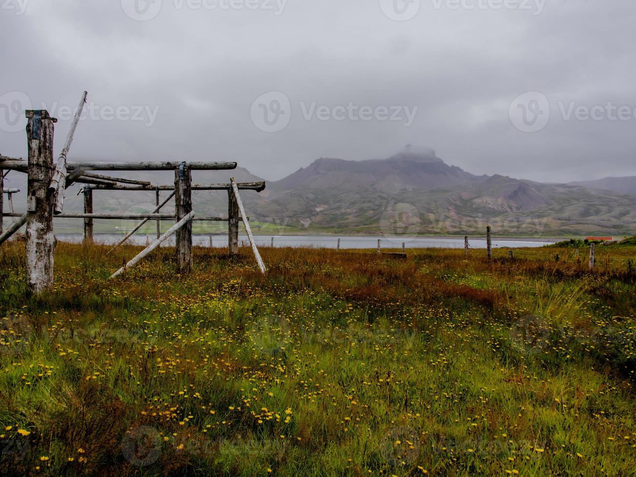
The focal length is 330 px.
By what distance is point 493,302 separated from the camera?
793 centimetres

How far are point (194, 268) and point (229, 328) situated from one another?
505 cm

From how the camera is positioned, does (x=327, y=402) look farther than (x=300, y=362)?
No

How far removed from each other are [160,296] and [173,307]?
79 cm

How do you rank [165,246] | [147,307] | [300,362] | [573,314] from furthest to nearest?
[165,246]
[573,314]
[147,307]
[300,362]

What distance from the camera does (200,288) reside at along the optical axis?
24.3 feet

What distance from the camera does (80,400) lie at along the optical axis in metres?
2.76

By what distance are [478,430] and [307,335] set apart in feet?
9.02

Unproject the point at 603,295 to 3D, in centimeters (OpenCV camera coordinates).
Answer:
(767, 154, 922)

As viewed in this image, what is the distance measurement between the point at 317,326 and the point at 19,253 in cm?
963

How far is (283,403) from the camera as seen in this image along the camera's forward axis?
3.51m

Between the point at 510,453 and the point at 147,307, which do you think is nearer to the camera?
the point at 510,453

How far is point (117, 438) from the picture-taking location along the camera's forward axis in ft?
8.09

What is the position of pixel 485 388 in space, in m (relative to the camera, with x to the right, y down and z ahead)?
(2.14, 1.92, 4.31)

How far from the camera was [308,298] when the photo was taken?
24.0 ft

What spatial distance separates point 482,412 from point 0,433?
4529 mm

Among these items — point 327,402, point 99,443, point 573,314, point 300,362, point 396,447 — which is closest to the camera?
point 99,443

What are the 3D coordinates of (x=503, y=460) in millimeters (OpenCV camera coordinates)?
(1630, 1957, 2973)

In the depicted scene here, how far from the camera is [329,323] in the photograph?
6.04m

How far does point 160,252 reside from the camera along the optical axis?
483 inches

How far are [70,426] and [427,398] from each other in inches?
142

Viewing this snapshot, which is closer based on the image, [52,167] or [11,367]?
[11,367]

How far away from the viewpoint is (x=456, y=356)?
17.5ft
